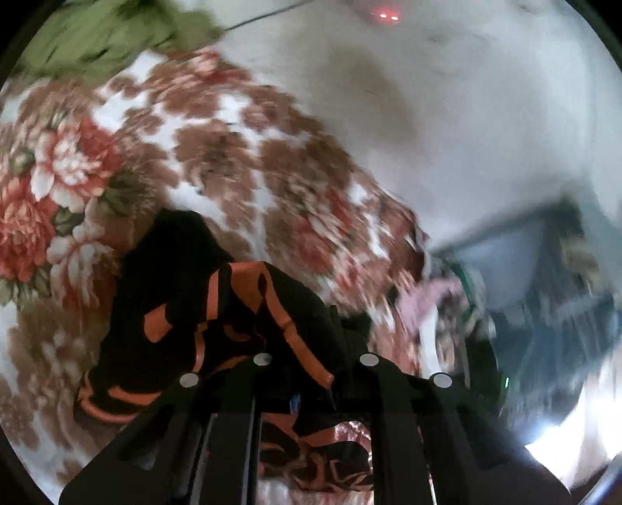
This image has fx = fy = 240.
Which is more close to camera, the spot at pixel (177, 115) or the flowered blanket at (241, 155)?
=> It's the spot at pixel (177, 115).
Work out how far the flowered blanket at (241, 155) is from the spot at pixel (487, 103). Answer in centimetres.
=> ~78.2 centimetres
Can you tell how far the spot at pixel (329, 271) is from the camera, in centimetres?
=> Somewhere near 60.4 centimetres.
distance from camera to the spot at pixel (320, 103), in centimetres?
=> Approximately 60.2 centimetres.
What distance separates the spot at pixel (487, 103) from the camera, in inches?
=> Looks like 19.8 inches.
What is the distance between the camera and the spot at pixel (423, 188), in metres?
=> About 0.867 metres from the camera.
